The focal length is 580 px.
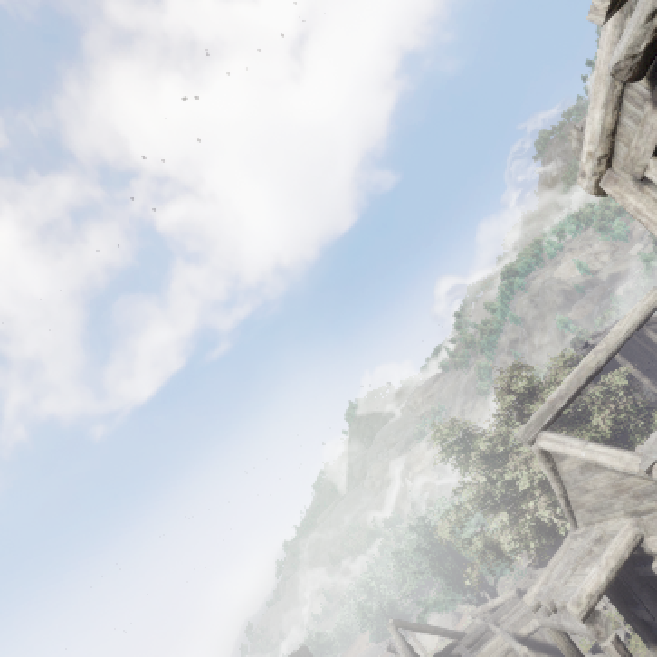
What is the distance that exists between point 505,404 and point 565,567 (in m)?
11.3

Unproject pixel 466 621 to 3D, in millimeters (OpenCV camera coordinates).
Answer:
(14737, 31744, 64597)

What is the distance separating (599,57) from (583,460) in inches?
360

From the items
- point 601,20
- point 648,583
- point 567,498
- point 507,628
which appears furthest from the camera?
point 507,628

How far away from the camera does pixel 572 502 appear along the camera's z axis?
15.4 m

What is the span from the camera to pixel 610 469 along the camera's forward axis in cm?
1217

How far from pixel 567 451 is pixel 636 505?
1665mm

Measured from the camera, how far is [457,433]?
26907 mm

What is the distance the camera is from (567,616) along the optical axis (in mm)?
13770

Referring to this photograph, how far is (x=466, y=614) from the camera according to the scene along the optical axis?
7240cm

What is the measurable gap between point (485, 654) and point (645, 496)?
67.2 feet

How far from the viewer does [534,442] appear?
13.9 metres

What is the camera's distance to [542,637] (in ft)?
92.9

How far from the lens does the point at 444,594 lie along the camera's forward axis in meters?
45.4

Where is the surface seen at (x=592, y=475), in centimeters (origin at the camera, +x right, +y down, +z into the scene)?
(573, 318, 1309)

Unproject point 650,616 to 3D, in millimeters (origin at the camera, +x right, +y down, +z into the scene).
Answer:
(7962, 7132, 15054)

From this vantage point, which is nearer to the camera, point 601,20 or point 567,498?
point 601,20

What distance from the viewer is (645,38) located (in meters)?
4.73

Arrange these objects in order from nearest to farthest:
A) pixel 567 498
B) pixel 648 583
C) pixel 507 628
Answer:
pixel 648 583 → pixel 567 498 → pixel 507 628

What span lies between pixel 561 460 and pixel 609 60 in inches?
409

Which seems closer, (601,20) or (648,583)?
(601,20)

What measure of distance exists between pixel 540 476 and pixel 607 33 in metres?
20.2
